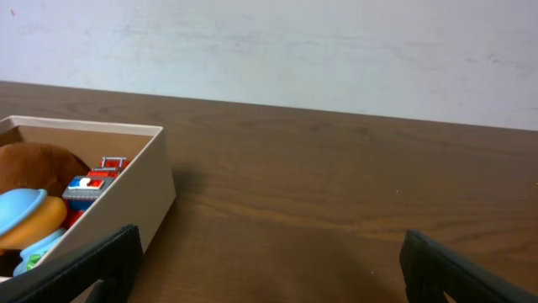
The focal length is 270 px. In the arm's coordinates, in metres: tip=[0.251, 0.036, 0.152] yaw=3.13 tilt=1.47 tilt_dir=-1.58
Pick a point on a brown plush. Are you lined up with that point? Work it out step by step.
Brown plush: pixel (39, 165)
Spot straight below the gripper: below the image
Offset right in the image ≈ -0.224 m
Offset up in the image ≈ 0.154 m
Image right, in the arm's axes = (cos(yaw), sin(yaw)) = (cos(3.13), sin(3.13)) = (-1.000, 0.012)
Image up, in the arm's axes = (-sin(yaw), cos(yaw)) = (-0.012, -1.000)
Move = offset right × image right + offset up × image up = -0.224 × (-1.000, 0.012) + 0.154 × (-0.012, -1.000) = (0.222, -0.157) m
Target = tip + move = (0.251, 0.036) + (0.222, -0.157) = (0.473, -0.121) m
Distance to move = √(0.222² + (-0.157)²) = 0.272 m
Lined up (within 0.02 m)? 0.272 ≥ 0.02, so no
